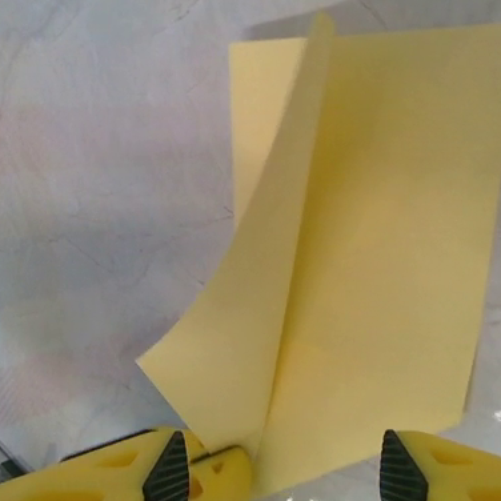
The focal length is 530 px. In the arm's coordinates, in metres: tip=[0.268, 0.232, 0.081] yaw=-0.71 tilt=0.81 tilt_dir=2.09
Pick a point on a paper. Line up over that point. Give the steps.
Paper: at (383, 295)
Where the gripper would land: (468, 345)
Error right in the picture ≈ -0.028 m
Error up in the picture ≈ 0.009 m
Picture right, in the arm's axes = (cos(yaw), sin(yaw)) = (cos(-0.71), sin(-0.71)) = (0.758, -0.652)
Picture up, in the arm's axes = (-sin(yaw), cos(yaw)) = (0.652, 0.758)
Move = error right * picture right + error up * picture up = -0.028 * (0.758, -0.652) + 0.009 * (0.652, 0.758) = (-0.015, 0.025) m
Target = tip + move = (0.268, 0.232) + (-0.015, 0.025) = (0.253, 0.257) m
Length of the move = sqrt((-0.015)^2 + 0.025^2) = 0.029 m
Lined up before the move (within 0.02 m)? 0.029 >= 0.02, so no
